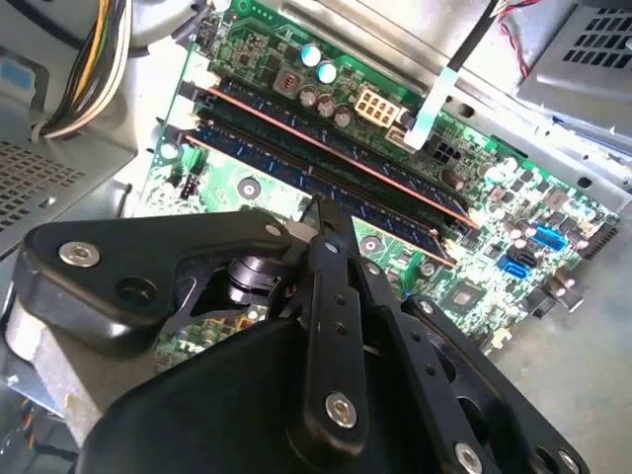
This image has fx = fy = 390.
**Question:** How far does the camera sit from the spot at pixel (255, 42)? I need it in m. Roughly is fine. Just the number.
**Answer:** 0.17

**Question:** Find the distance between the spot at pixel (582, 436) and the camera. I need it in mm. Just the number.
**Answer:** 196

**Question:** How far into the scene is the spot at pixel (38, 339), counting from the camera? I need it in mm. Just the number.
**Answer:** 67

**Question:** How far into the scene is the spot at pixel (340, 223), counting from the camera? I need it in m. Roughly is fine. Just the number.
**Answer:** 0.14

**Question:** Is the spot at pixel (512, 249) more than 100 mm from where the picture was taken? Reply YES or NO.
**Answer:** YES

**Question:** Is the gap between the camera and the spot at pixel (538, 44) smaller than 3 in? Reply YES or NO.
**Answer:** NO

